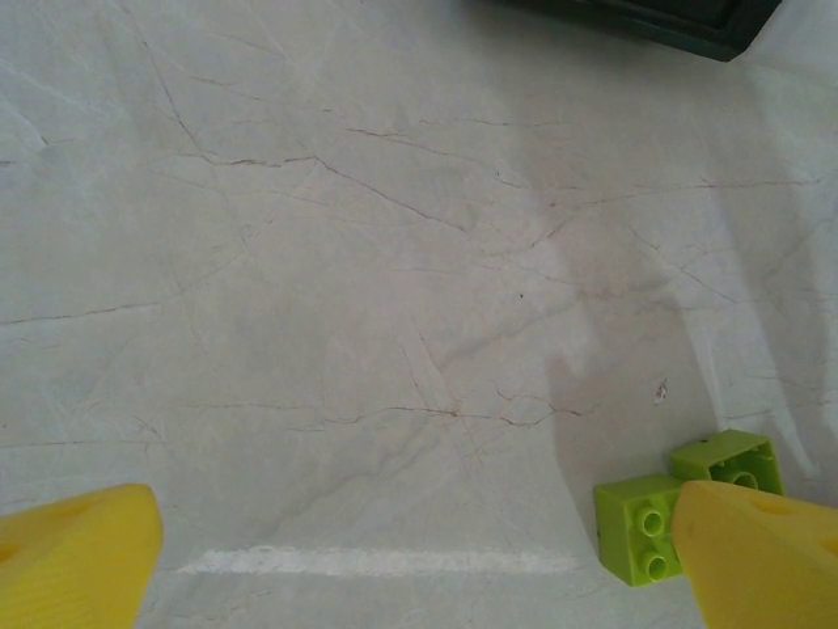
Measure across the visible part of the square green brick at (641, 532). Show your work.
Actual span ~ 3.6 cm
Edges: (637, 479), (646, 583)
Span in pixels = sqrt((646 - 637)**2 + (583 - 479)**2) = 104 px
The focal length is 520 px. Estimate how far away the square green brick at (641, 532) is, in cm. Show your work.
Depth = focal length * actual span / span in pixels = 520 * 3.6 / 104 = 18.0 cm
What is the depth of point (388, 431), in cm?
18.1
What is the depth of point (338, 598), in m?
0.17
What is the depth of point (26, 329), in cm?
15.5
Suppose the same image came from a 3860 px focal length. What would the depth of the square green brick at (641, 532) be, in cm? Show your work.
Depth = focal length * actual span / span in pixels = 3860 * 3.6 / 104 = 133.6 cm
